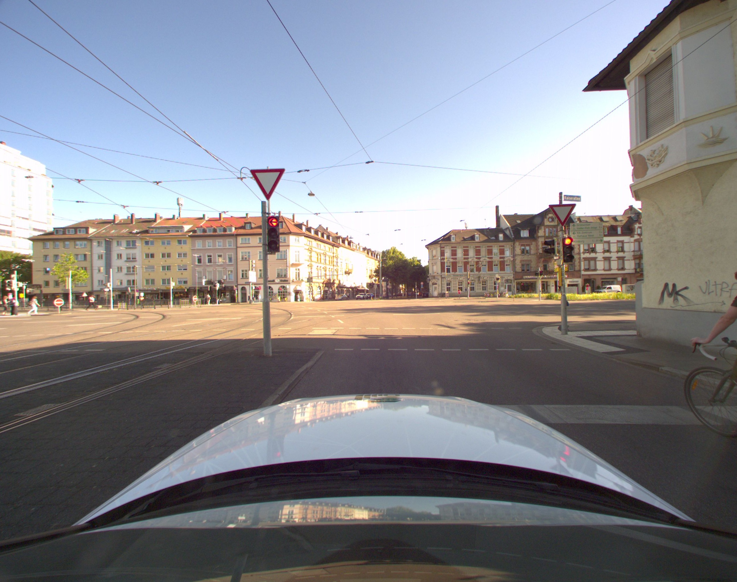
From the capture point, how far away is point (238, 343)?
782 cm

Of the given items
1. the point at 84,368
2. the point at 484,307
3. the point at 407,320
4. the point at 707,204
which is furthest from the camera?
the point at 484,307

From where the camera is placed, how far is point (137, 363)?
5.77m

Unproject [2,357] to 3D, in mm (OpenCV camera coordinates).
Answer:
(-9008, 1621, 6686)

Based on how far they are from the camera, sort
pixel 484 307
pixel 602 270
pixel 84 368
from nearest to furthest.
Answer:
pixel 84 368 < pixel 484 307 < pixel 602 270

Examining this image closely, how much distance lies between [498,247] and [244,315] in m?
53.6

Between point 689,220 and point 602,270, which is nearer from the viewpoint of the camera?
point 689,220

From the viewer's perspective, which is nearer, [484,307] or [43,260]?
[484,307]

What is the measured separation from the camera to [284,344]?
7664 millimetres

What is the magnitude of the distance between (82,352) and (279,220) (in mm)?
6248

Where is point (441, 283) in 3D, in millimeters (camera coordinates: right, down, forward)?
(14185, -1222, 57486)

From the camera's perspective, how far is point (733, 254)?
563 centimetres

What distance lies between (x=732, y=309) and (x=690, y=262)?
5474mm

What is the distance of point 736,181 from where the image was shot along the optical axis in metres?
5.54

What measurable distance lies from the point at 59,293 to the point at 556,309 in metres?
88.8

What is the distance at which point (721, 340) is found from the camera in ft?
9.30

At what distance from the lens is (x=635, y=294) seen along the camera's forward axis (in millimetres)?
7709

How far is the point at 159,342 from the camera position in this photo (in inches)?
331

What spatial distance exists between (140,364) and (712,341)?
887 cm

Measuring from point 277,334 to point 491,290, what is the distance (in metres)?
55.2

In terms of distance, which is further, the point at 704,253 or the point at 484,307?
the point at 484,307

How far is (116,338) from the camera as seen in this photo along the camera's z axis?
9475 mm

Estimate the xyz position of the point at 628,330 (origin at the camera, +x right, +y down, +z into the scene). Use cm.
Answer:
(807, 130, 874)
